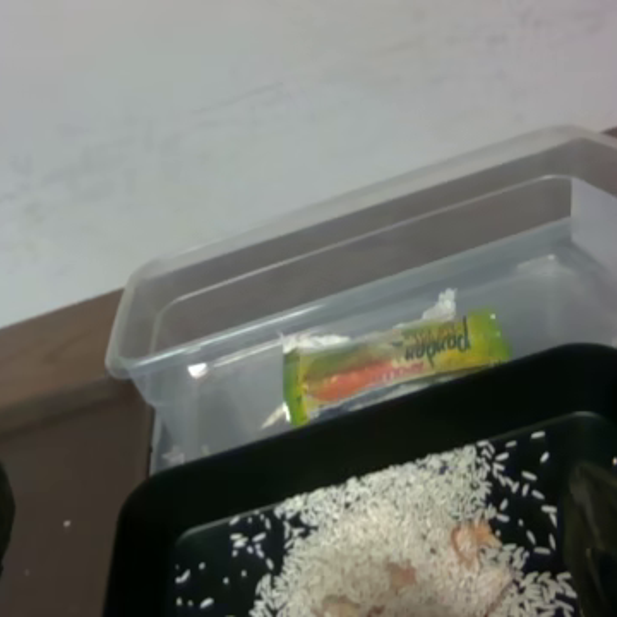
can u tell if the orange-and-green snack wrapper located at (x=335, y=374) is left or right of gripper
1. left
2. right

2

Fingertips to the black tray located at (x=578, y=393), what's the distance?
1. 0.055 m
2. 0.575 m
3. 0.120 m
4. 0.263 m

4

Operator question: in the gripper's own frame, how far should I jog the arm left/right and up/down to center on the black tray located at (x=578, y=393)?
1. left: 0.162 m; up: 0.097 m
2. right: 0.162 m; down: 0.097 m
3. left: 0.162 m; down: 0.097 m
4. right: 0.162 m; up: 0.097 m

2

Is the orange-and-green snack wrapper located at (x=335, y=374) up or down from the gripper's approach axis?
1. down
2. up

1

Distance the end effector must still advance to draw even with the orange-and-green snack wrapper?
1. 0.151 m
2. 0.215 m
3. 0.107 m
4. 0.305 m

2

